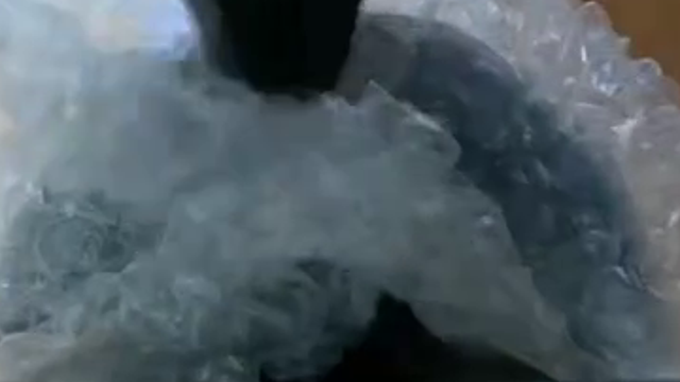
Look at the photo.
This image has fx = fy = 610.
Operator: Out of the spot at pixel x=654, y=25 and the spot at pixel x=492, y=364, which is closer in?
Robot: The spot at pixel x=492, y=364
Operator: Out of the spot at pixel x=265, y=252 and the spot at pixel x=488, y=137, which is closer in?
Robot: The spot at pixel x=265, y=252
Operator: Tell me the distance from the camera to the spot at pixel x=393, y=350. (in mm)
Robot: 67 mm
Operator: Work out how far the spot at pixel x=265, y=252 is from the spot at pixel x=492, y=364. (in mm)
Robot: 30 mm
